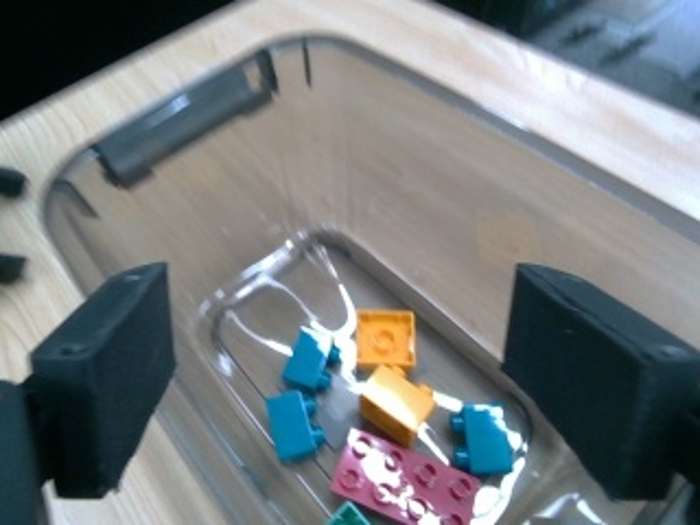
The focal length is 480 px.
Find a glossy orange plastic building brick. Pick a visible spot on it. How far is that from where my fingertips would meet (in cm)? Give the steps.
Where the fingertips would meet: pixel (337, 290), depth ≈ 11.2 cm
Glossy orange plastic building brick: pixel (383, 324), depth ≈ 26.8 cm
Forward = object depth - fingertip depth = 26.8 - 11.2 = 15.6 cm
Right of the fingertips ≈ 3.8 cm
Down from the fingertips ≈ 2.9 cm
Distance = sqrt(forward^2 + right^2 + down^2) = sqrt(15.6^2 + 3.8^2 + 2.9^2) = 16.3 cm
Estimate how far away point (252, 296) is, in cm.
30.4
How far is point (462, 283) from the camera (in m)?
0.27
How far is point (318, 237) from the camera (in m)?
0.32
